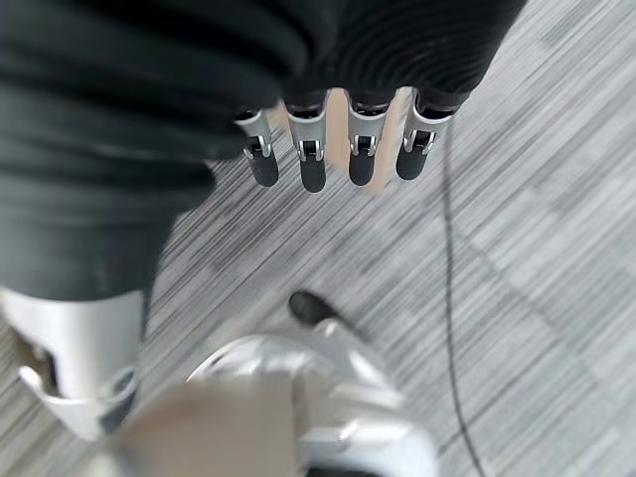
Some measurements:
Operator: what depth is the spot at pixel [411, 146] at
Give it in mm. Answer in JSON.
Robot: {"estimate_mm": 153}
Operator: what depth is the spot at pixel [370, 103] at
Give it in mm. Answer in JSON.
Robot: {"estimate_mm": 124}
Operator: what depth is the spot at pixel [459, 220] at
Give it in mm. Answer in JSON.
Robot: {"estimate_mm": 621}
